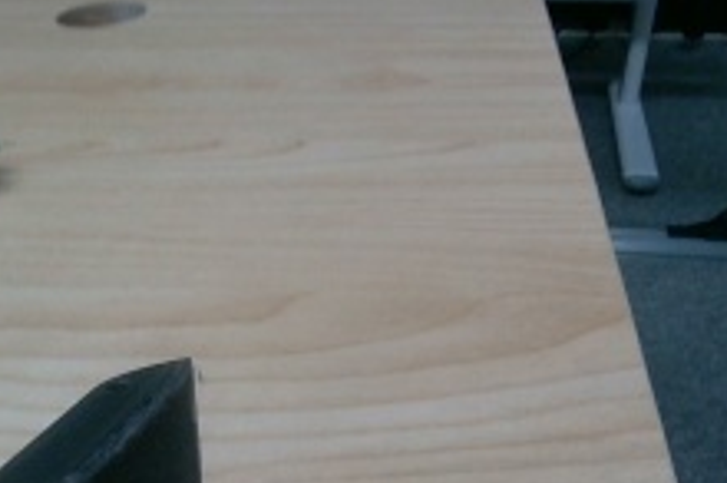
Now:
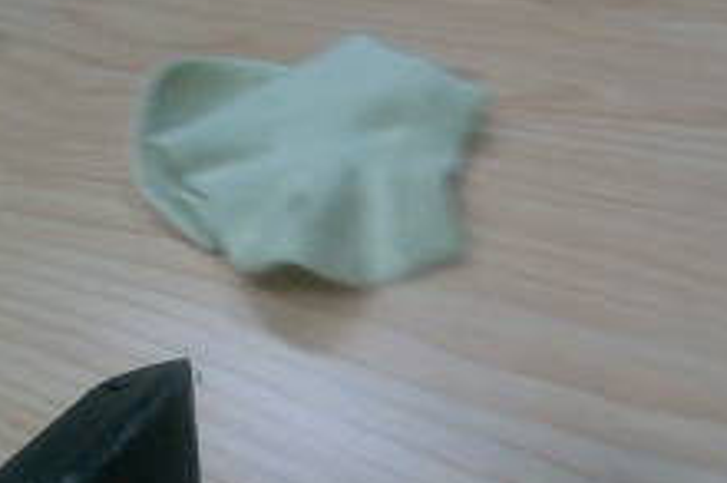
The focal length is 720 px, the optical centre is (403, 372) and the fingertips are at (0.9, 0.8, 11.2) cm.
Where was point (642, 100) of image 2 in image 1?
[147, 142]
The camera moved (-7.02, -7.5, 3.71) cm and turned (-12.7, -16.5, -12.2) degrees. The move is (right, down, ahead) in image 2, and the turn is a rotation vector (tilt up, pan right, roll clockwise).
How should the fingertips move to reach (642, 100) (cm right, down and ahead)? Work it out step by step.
Match in image 1: (147, 142)
Lens distortion: small
Corrected for the turn = (147, 142) rotated by (12.7, 16.5, 12.2) degrees = (423, -64)
Parallax in x = 423 - 642 = -219 px
Pixels from centre = 423 - 403 = 20 px
Depth = (focal length * move right - pixels from centre * move ahead) / parallax = (720 * (-7.02) - 20 * 3.71) / (-219) = (-5054.4 - 74.2) / (-219) = -5128.6 / (-219) = 23.4 cm
Right of the camera = (x - centre x) * depth / focal length = (642 - 403) * 23.4 / 720 = 7.8 cm
Down from the camera = (y - centre y) * depth / focal length = (100 - 372) * 23.4 / 720 = -8.8 cm
From the fingertips = (right, down, depth) - fingertips = (7.8, -8.8, 23.4) - (0.9, 0.8, 11.2) = (6.9, -9.6, 12.2) cm
Would closing now pinch that exact spot? no
